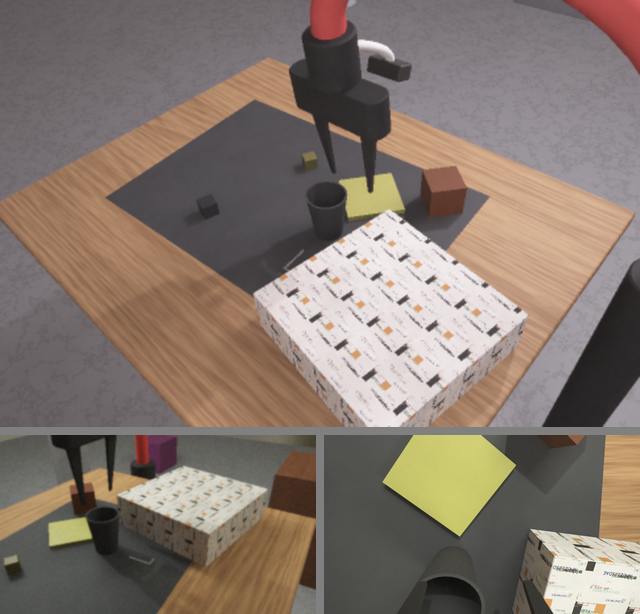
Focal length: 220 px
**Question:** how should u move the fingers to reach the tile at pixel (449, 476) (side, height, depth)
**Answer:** left: 0.026 metres; up: 0.061 metres; forward: 0.095 metres

